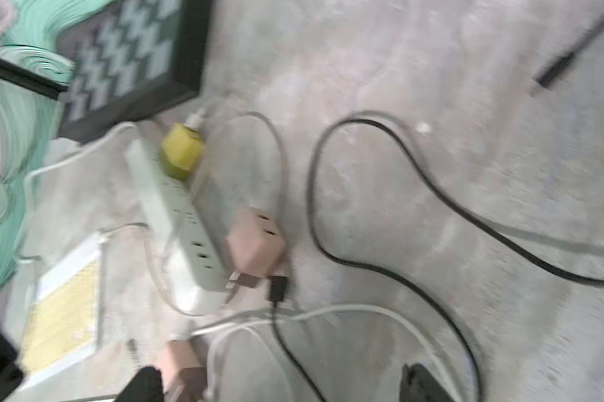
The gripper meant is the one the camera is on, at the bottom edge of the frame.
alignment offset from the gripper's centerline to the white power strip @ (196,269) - Left 2.6 inches, down 4.9 inches.
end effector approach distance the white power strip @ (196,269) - 7.3 inches.
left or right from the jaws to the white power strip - Left.
